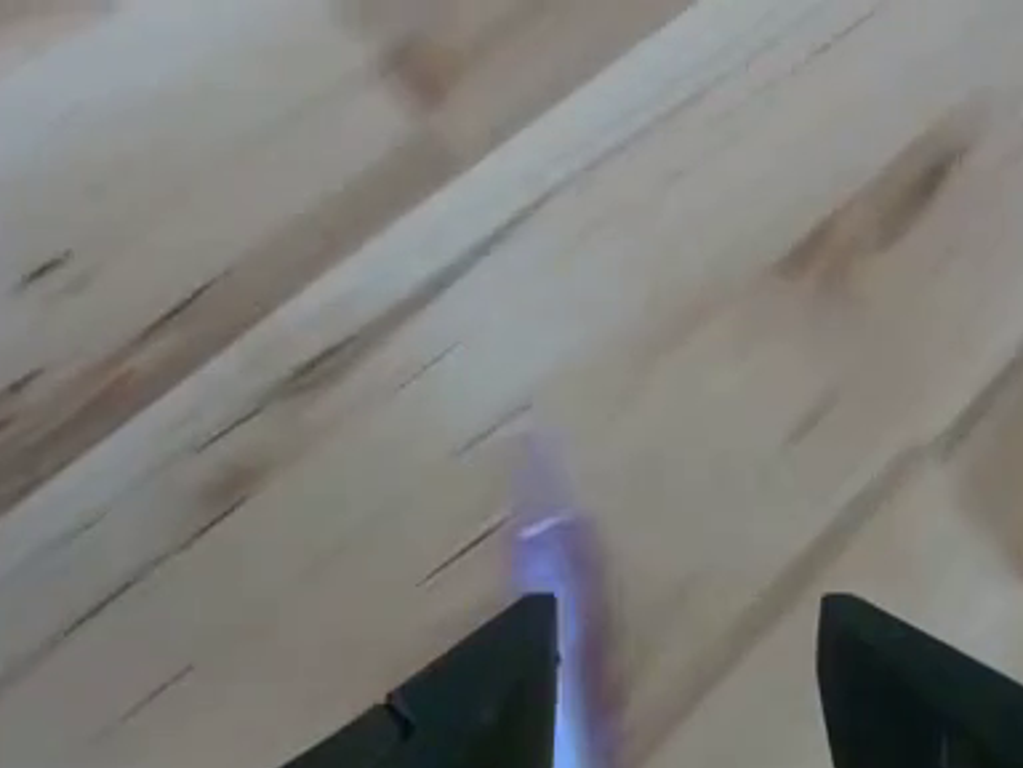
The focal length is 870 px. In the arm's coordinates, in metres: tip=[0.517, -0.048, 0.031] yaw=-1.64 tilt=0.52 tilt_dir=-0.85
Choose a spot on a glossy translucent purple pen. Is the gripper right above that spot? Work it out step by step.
Glossy translucent purple pen: pixel (555, 569)
Spot straight below the gripper: (598, 605)
Error right in the image ≈ -0.007 m
Error up in the image ≈ 0.006 m
Image right, in the arm's axes = (cos(yaw), sin(yaw)) = (cos(-1.64), sin(-1.64)) = (-0.069, -0.998)
Image up, in the arm's axes = (-sin(yaw), cos(yaw)) = (0.998, -0.069)
Move = error right * image right + error up * image up = -0.007 * (-0.069, -0.998) + 0.006 * (0.998, -0.069) = (0.006, 0.007) m
Goal = tip + move = (0.517, -0.048) + (0.006, 0.007) = (0.523, -0.041) m
Distance to move = sqrt(0.006^2 + 0.007^2) = 0.009 m
Lined up (within 0.02 m)? 0.009 < 0.02, so yes
